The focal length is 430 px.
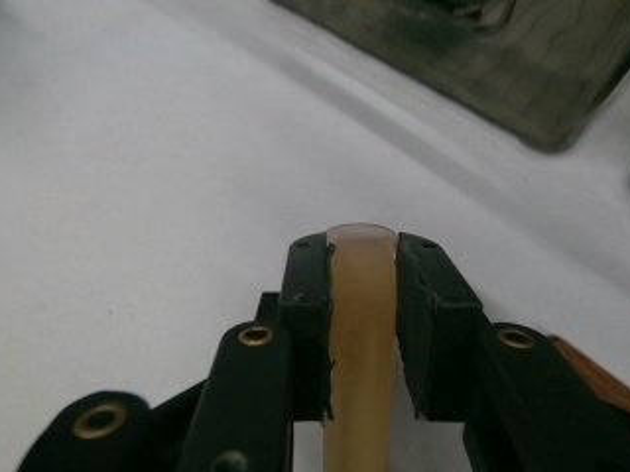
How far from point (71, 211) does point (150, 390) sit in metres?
0.071

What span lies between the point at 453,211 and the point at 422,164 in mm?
20

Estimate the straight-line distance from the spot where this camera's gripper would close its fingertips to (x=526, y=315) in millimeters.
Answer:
51

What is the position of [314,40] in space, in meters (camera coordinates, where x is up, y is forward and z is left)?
(0.081, 0.176, 0.000)

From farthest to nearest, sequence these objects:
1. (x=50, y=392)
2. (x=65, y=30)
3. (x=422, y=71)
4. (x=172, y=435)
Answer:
(x=65, y=30), (x=422, y=71), (x=50, y=392), (x=172, y=435)

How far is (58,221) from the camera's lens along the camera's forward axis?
0.478 feet

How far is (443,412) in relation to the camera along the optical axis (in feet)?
0.235

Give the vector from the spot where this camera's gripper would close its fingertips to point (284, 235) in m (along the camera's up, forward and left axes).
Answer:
(0.007, 0.023, 0.019)

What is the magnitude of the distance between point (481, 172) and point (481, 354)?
89mm

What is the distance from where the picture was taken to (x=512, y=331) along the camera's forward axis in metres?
0.068

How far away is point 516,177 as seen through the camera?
138mm

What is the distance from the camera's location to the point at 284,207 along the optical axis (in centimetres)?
14.0

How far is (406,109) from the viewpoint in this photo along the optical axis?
15.5 centimetres

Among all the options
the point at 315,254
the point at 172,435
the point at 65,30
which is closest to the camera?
the point at 172,435

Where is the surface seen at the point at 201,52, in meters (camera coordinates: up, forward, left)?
(0.077, 0.179, 0.047)

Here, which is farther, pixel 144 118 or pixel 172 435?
pixel 144 118

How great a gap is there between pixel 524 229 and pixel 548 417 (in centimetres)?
9.0

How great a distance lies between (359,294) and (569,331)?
0.229 feet

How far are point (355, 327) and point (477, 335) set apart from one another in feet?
0.071

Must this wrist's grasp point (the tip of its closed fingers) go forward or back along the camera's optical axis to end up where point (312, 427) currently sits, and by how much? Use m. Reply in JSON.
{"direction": "back", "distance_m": 0.023}

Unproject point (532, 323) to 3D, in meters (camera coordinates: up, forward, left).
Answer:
(-0.024, 0.116, -0.059)

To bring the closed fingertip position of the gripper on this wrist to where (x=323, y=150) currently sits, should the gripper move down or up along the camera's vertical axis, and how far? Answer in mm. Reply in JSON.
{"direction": "up", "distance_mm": 36}

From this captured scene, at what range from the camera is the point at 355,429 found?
79 millimetres

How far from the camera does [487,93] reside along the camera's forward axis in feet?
0.461

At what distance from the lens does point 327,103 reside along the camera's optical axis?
6.28 inches

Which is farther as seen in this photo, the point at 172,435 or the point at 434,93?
the point at 434,93

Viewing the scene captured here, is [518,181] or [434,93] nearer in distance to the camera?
[518,181]
